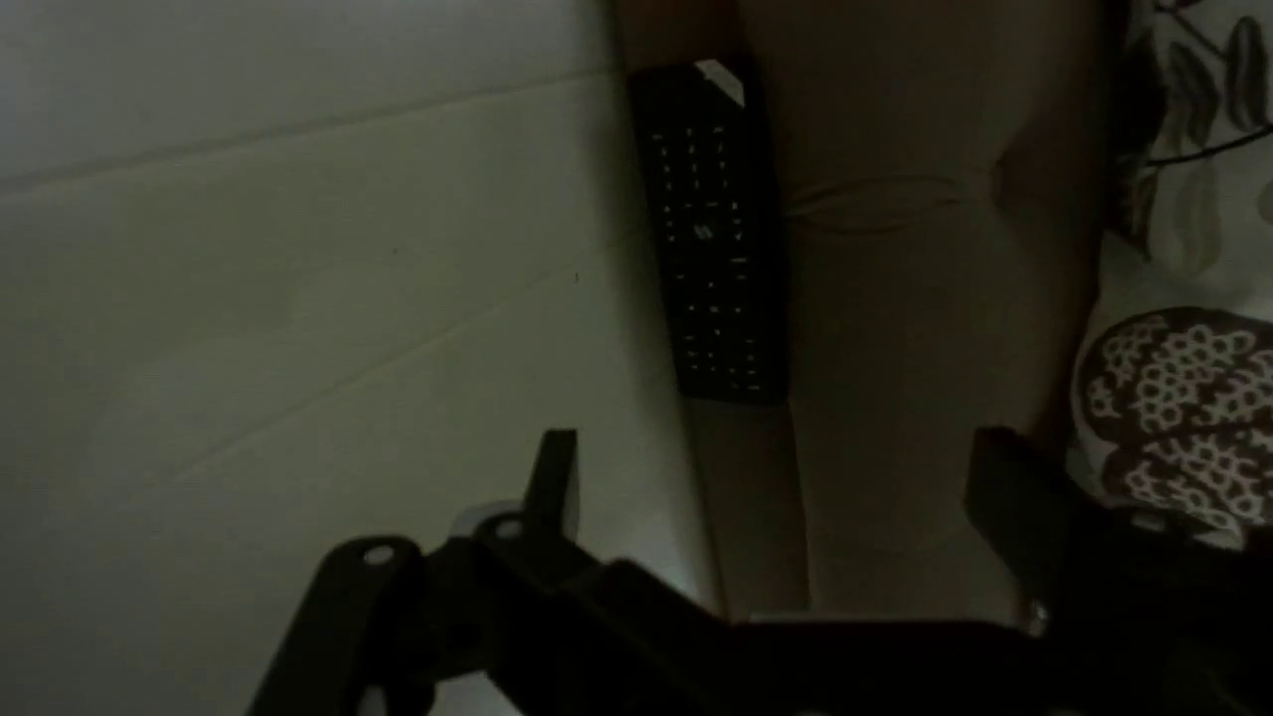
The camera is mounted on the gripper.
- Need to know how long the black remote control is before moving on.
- Roughly 15.8 cm
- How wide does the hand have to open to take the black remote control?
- Roughly 5.8 cm
